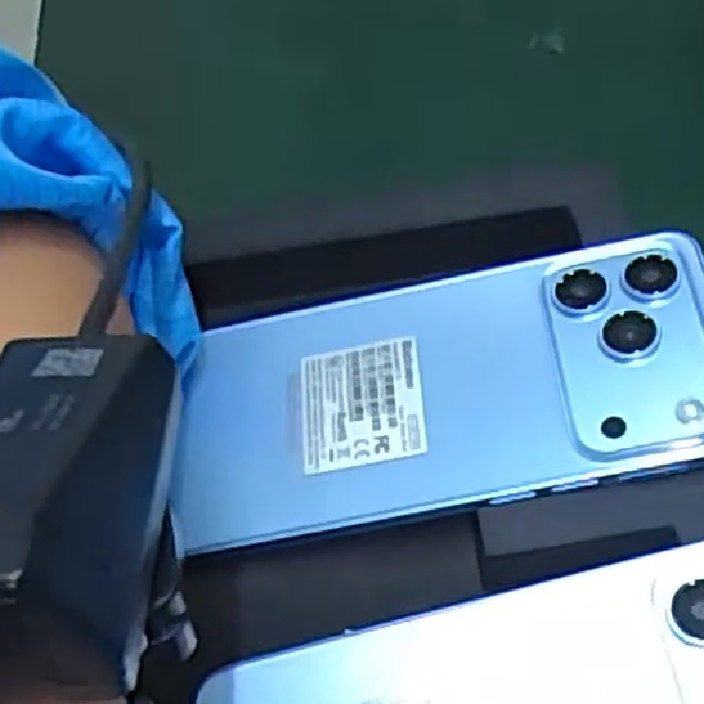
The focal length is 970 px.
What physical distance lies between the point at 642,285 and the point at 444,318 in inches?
2.35

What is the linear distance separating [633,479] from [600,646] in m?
0.049

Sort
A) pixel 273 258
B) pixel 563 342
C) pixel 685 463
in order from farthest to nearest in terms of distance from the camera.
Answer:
pixel 273 258
pixel 563 342
pixel 685 463

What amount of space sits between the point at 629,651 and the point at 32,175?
0.178 meters

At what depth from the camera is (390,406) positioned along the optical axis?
0.906ft

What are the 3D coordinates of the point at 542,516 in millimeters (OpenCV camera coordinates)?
(51, 44, 250)

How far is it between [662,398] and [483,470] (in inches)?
2.04

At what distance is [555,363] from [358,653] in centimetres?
9.6

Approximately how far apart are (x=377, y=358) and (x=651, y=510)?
0.296 ft

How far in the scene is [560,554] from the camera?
0.244 m

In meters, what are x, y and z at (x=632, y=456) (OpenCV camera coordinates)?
(0.074, 0.028, 0.247)

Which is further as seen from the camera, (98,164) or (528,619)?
(98,164)

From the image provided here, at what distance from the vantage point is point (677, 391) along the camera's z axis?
252 mm

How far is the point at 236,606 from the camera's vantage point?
27.1cm

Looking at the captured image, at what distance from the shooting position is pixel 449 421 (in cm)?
27.2

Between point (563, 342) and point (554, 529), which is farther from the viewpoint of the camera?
point (563, 342)

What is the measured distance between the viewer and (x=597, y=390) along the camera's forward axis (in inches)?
10.23

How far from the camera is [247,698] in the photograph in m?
0.240

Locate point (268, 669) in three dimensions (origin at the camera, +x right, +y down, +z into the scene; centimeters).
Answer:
(-2.0, 8.0, 24.3)

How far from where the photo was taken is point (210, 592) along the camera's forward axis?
272mm

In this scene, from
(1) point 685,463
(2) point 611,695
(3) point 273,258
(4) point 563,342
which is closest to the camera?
(2) point 611,695

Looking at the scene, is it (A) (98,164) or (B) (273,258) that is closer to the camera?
(A) (98,164)

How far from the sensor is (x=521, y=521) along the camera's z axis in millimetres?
251
